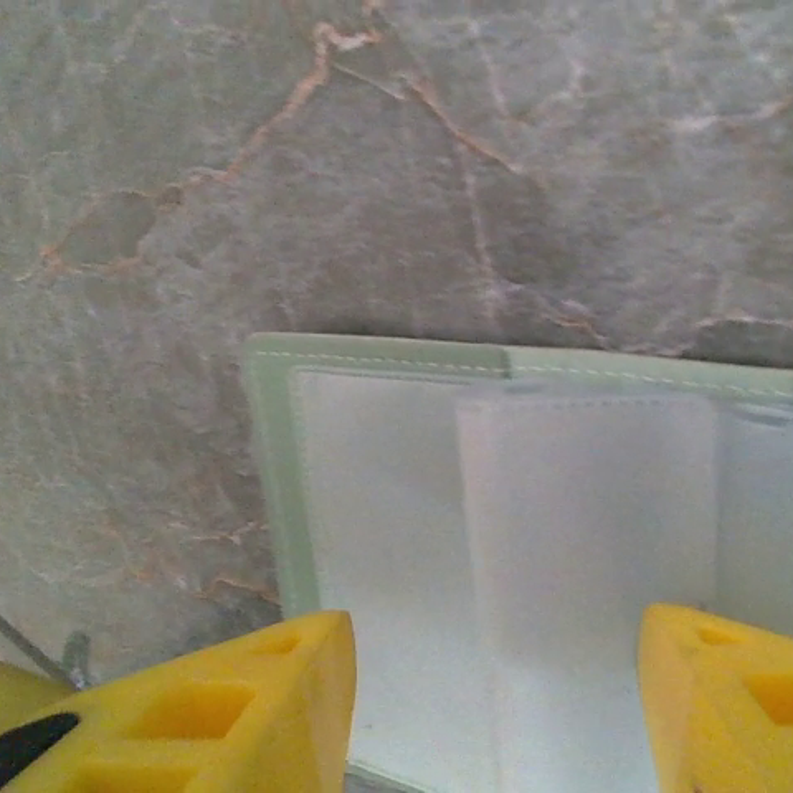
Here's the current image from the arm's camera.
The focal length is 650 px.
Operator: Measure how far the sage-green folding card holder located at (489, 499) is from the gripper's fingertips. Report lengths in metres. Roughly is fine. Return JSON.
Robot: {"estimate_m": 0.03}
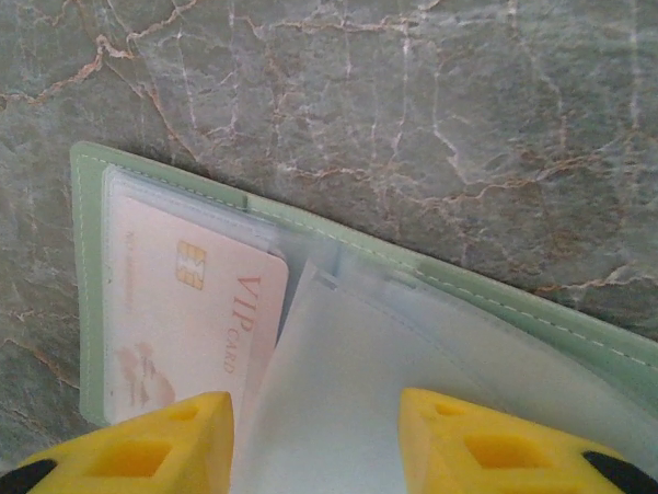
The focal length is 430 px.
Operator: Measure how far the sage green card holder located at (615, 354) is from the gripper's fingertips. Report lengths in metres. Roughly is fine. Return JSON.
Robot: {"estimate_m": 0.06}
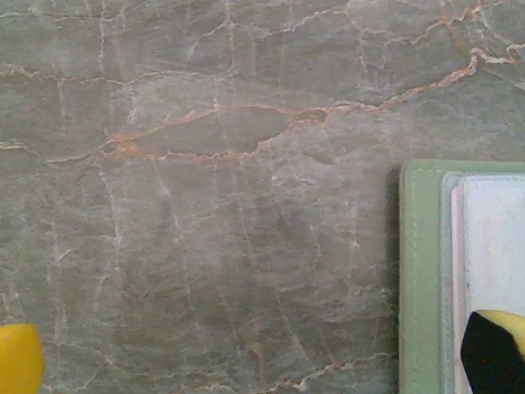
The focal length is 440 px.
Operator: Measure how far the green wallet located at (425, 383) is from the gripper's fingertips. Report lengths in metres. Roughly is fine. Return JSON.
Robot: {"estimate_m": 0.08}
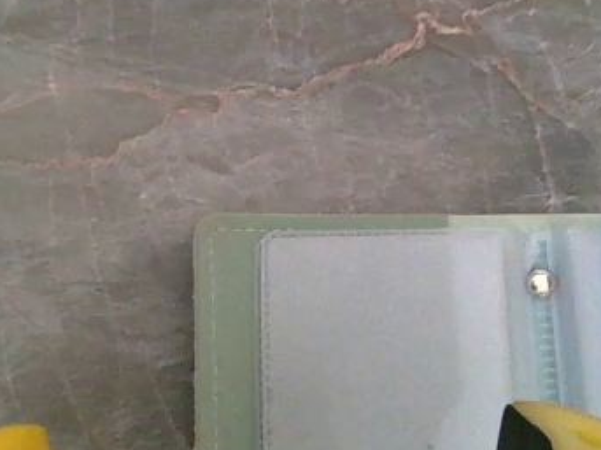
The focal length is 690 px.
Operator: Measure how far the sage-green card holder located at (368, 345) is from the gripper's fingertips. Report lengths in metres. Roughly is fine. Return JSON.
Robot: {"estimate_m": 0.06}
